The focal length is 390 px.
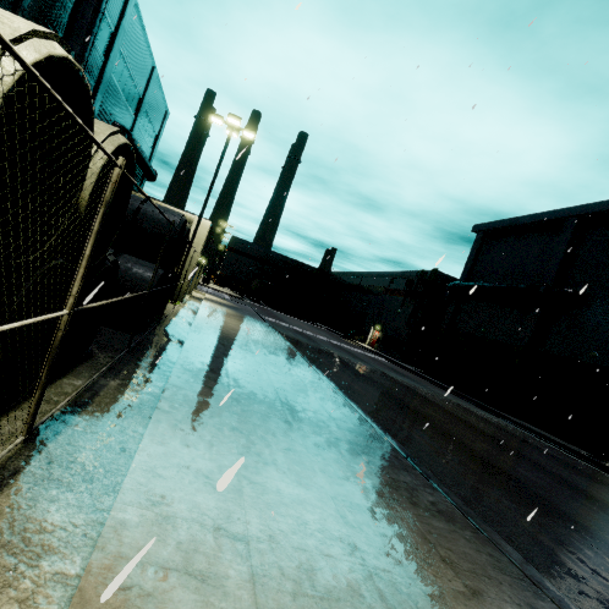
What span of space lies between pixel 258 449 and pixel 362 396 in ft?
32.3

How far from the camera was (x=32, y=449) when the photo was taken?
3804 millimetres

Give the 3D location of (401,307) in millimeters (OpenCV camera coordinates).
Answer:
(11742, 470, 49461)

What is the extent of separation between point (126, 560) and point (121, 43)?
2642 cm

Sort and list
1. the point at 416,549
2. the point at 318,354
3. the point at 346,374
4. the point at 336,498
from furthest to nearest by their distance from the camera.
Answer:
1. the point at 318,354
2. the point at 346,374
3. the point at 336,498
4. the point at 416,549

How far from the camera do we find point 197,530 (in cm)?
340

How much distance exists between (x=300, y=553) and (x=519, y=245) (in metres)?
37.1

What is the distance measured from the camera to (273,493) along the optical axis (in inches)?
180

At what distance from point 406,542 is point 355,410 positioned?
612 centimetres

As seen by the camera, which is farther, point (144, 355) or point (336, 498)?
point (144, 355)

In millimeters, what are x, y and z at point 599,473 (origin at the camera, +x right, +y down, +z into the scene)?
(13040, 7584, 18534)

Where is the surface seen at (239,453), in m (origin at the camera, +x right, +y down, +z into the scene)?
(-0.92, 2.05, 5.29)

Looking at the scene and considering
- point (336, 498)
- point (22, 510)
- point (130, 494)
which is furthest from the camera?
point (336, 498)

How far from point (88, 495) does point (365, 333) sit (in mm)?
54781

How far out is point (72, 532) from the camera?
3.02 m

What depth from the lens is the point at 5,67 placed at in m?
2.47

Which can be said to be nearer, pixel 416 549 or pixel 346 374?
pixel 416 549

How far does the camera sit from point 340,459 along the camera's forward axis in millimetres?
6615

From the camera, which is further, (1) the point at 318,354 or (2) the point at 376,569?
(1) the point at 318,354

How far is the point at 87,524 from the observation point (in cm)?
318

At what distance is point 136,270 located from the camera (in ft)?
33.8

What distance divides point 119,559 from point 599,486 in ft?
59.7

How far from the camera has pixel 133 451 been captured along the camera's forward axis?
4.60 m
